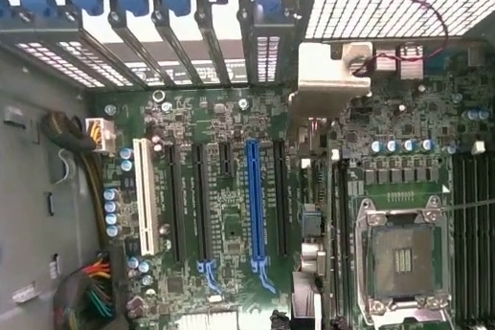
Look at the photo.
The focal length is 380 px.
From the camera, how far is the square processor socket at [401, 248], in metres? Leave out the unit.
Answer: 0.303
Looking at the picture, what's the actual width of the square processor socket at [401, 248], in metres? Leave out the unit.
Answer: 0.049
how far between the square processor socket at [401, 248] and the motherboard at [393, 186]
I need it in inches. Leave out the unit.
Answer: 2.0
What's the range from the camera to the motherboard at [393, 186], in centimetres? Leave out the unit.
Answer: 30.2
